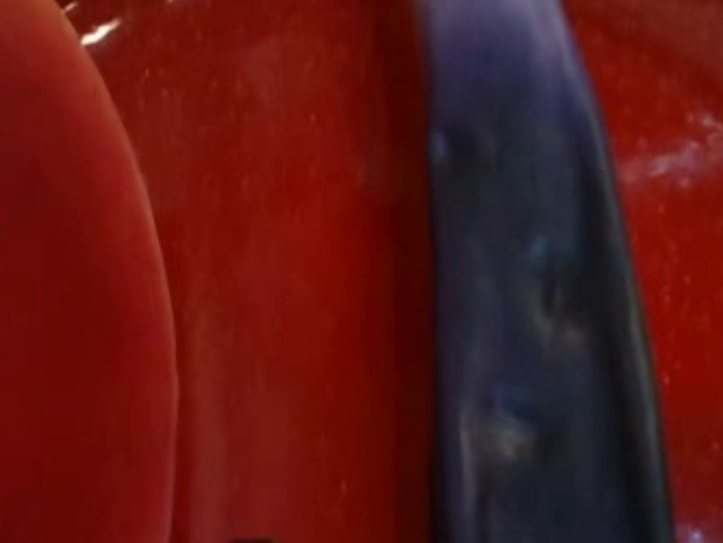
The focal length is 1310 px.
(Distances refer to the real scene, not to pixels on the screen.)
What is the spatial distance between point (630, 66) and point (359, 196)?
5.6cm

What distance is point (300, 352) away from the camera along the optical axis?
0.243m

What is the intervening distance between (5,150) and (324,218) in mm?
67

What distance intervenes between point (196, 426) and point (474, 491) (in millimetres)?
64

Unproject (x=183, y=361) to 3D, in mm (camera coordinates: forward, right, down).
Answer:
(244, -33, 17)

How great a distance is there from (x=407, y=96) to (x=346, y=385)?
5.8cm

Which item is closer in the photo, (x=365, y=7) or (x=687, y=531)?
(x=687, y=531)

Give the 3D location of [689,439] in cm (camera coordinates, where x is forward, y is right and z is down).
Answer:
(23.1, 5.7, 3.0)

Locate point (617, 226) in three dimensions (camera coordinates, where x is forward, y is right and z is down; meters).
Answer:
(0.210, 0.040, -0.007)

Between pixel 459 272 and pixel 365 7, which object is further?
pixel 365 7

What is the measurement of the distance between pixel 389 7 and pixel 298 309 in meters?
0.063

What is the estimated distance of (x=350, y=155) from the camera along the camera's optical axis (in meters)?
0.254

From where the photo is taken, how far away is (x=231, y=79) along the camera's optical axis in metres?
0.260

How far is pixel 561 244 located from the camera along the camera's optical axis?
207 mm

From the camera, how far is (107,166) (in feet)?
0.760

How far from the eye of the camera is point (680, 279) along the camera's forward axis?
0.240 m

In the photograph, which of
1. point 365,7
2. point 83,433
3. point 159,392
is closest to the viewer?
point 83,433

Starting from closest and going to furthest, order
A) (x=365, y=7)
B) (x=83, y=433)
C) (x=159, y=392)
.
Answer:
(x=83, y=433), (x=159, y=392), (x=365, y=7)

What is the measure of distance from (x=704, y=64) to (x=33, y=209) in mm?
125

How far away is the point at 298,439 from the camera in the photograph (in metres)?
0.237

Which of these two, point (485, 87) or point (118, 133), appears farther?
point (118, 133)

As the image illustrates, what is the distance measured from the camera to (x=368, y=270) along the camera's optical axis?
24.7 cm

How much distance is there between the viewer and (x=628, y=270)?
20.8 cm
